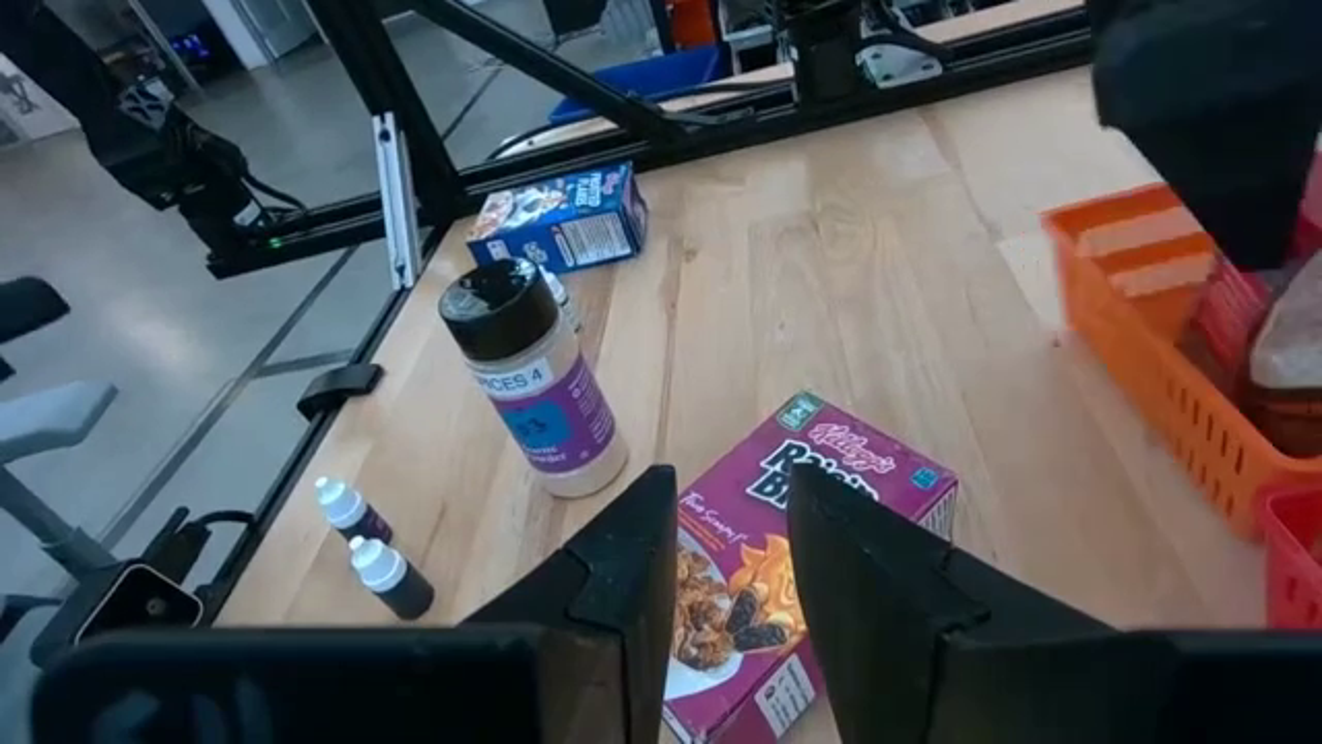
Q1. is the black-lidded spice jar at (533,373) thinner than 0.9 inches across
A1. No.

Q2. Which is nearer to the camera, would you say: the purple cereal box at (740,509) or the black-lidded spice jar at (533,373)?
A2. The purple cereal box.

